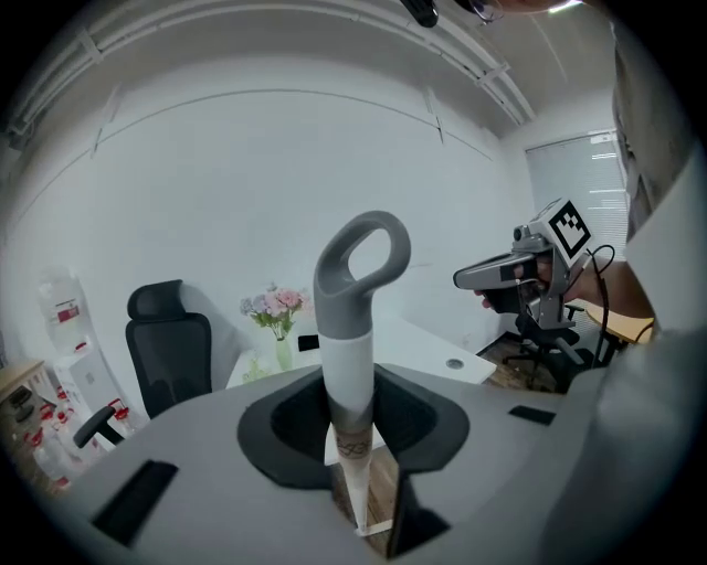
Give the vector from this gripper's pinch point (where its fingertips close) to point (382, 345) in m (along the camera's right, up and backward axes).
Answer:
(0.137, -0.235, -0.608)

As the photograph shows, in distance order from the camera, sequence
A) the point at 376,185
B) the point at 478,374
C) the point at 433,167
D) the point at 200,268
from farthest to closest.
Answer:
the point at 433,167
the point at 376,185
the point at 200,268
the point at 478,374

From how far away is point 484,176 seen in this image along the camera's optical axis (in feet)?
3.963

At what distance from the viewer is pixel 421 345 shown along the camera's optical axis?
26.69 inches

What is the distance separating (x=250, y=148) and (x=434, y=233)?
117.5cm

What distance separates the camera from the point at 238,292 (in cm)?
68.0

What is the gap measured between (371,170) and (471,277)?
2.888 ft

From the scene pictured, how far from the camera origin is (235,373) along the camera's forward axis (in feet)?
1.744

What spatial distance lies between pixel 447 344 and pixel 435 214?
33.16 inches

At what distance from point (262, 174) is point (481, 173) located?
183.3 centimetres

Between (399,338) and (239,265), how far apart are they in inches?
32.31

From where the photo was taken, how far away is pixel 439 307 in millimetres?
1134

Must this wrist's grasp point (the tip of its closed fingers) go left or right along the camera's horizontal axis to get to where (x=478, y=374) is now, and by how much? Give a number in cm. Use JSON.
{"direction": "right", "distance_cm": 42.7}

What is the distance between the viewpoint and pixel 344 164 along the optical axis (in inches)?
30.00

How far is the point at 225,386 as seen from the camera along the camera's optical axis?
2.270ft

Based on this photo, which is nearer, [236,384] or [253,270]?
[236,384]

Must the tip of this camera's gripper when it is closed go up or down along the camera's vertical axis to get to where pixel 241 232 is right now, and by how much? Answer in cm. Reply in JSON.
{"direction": "up", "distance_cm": 27.7}

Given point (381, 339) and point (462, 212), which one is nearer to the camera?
point (381, 339)

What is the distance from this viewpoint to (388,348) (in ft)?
2.281

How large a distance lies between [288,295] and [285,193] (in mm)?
504

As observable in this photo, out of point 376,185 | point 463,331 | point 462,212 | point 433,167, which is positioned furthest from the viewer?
point 463,331

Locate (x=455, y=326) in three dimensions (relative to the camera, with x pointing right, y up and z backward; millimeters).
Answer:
(888, -371, -1248)

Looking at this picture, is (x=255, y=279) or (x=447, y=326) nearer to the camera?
(x=255, y=279)

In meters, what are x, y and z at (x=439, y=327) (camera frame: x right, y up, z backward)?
(0.678, -0.345, -1.166)

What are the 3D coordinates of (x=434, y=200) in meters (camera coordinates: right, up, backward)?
(0.574, 0.562, -1.000)

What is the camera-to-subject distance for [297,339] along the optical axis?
2.606ft

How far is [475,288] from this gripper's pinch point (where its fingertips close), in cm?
18.1
